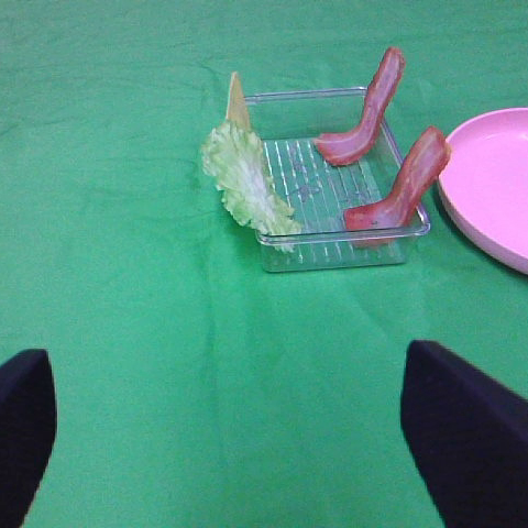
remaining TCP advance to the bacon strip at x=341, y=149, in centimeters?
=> 43.1
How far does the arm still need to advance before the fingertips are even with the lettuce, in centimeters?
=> 33.2
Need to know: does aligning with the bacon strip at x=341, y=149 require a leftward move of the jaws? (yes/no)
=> no
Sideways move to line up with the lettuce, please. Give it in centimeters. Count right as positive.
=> +1.1
